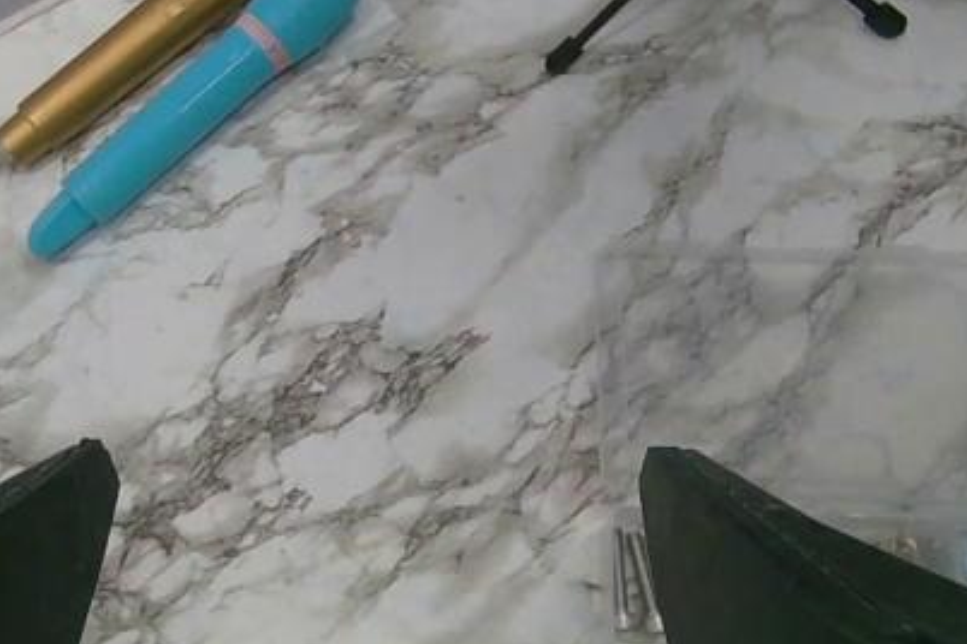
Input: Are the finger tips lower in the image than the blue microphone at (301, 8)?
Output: Yes.
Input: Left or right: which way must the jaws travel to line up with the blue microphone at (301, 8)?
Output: Left, no doubt.
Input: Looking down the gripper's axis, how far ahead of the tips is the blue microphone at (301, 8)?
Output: 15.8 in ahead.
